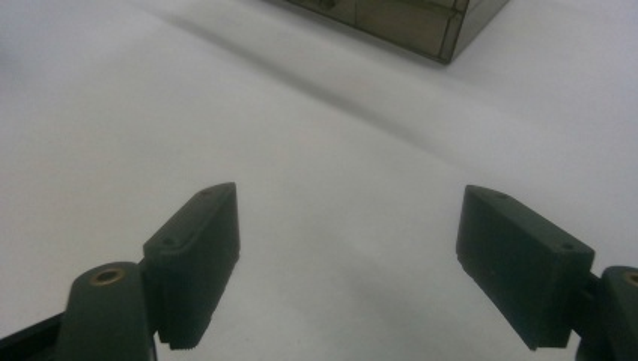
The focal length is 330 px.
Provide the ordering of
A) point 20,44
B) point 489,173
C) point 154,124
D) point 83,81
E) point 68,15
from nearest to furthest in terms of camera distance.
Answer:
1. point 489,173
2. point 154,124
3. point 83,81
4. point 20,44
5. point 68,15

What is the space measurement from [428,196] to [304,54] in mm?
148

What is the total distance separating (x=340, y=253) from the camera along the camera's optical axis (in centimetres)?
16.7

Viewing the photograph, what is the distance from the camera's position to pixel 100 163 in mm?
208

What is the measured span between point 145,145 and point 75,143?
0.162 ft

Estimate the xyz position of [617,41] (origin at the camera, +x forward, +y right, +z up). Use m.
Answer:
(0.244, 0.224, 0.104)

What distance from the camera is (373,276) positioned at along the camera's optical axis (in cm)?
16.0

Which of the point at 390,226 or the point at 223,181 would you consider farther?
the point at 223,181

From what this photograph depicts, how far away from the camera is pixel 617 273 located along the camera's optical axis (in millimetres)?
61

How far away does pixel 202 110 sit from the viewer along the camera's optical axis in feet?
0.749

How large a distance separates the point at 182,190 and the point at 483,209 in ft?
0.538

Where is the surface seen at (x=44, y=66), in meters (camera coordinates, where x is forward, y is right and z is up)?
(0.264, -0.223, 0.092)

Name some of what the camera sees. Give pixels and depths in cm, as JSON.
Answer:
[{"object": "box", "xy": [422, 26], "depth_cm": 23.0}]

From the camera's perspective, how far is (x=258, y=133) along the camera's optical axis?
214 mm

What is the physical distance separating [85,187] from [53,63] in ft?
0.468

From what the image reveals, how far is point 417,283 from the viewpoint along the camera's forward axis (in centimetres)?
15.7

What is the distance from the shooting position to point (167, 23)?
11.45 inches

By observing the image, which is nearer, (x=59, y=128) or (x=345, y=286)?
(x=345, y=286)
